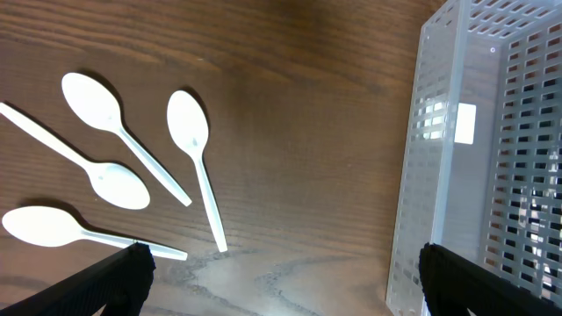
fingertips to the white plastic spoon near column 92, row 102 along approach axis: 20.4 centimeters
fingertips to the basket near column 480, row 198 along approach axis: 20.2 centimeters
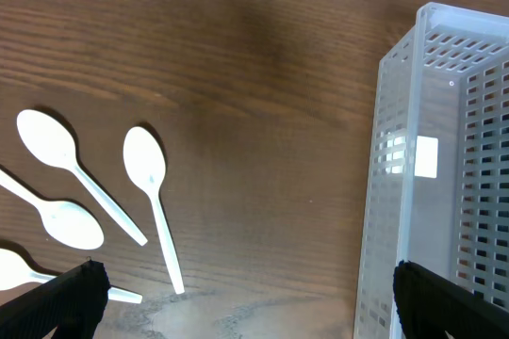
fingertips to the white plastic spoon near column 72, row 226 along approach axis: 16.9 centimeters
